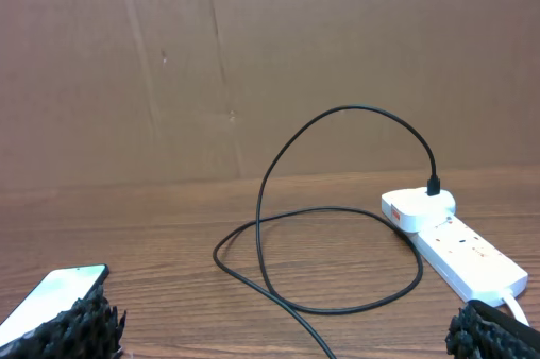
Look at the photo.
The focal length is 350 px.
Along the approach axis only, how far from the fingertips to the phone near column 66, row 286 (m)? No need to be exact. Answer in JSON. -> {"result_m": 0.24}
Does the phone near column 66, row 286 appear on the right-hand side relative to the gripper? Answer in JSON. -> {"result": false}
